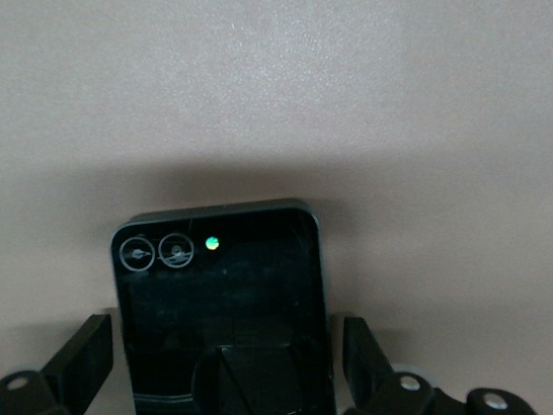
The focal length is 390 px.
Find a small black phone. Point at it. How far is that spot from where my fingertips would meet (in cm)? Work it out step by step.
Where the fingertips would meet: pixel (228, 325), depth ≈ 16.4 cm
Small black phone: pixel (220, 283), depth ≈ 13.4 cm
Ahead = object depth − fingertip depth = 13.4 − 16.4 = -3.0 cm
Right of the fingertips ≈ -0.1 cm
Down from the fingertips ≈ -2.6 cm
Distance = √(ahead² + right² + down²) = √((-3.0)² + (-0.1)² + (-2.6)²) = 4.0 cm
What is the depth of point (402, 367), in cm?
15.1
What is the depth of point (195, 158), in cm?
14.3
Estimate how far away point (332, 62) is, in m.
0.14
